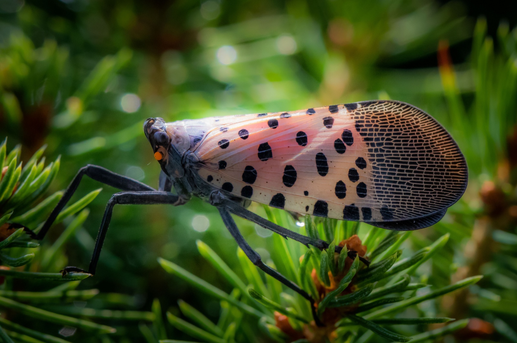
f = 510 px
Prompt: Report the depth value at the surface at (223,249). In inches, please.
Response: 1.9 inches

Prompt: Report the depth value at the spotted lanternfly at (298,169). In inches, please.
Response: 1.5 inches

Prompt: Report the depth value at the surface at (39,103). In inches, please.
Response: 1.7 inches

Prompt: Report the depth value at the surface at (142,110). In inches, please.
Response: 2.0 inches

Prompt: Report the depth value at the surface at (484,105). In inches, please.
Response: 1.7 inches

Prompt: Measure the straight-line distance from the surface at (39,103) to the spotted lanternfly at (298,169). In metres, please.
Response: 0.023 metres

